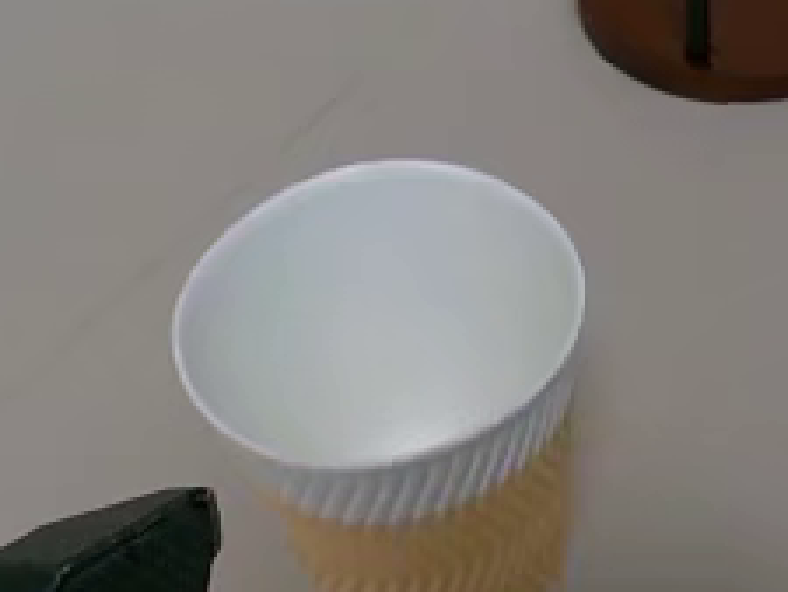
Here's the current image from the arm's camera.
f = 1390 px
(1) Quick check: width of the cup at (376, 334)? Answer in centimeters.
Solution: 6.2 cm
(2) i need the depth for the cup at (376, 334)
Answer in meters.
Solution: 0.259 m
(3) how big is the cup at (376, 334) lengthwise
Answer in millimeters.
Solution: 92 mm
